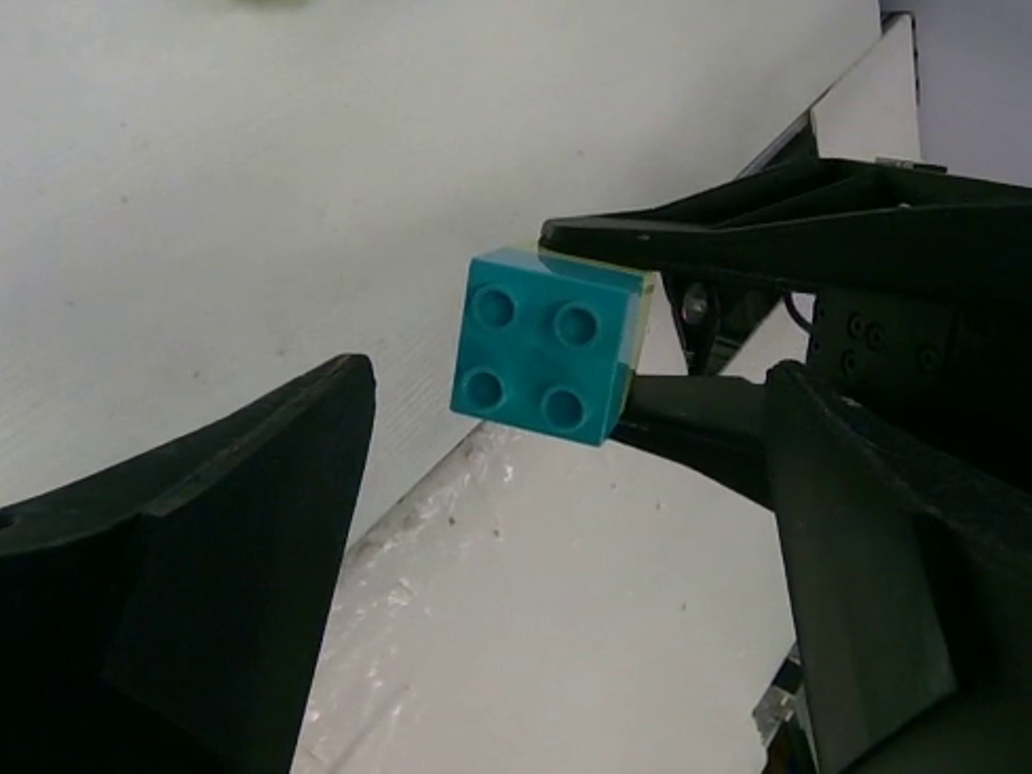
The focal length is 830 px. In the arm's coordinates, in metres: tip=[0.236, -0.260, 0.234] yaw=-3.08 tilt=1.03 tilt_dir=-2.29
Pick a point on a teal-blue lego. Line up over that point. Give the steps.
Teal-blue lego: at (551, 325)
Going straight down, the gripper lands at: (110, 238)
Error right in the image ≈ 0.001 m
Error up in the image ≈ 0.008 m, after correcting for the viewing angle (in raw pixels, the point is below the landing spot)
Image right, in the arm's axes = (cos(yaw), sin(yaw)) = (cos(-3.08), sin(-3.08)) = (-0.998, -0.062)
Image up, in the arm's axes = (-sin(yaw), cos(yaw)) = (0.062, -0.998)
Move = error right * image right + error up * image up = 0.001 * (-0.998, -0.062) + 0.008 * (0.062, -0.998) = (-0.001, -0.008) m
Goal = tip + move = (0.236, -0.260) + (-0.001, -0.008) = (0.235, -0.268) m
Length of the move = sqrt((-0.001)^2 + (-0.008)^2) = 0.008 m
Lined up before the move (within 0.02 m)? 0.008 < 0.02, so yes
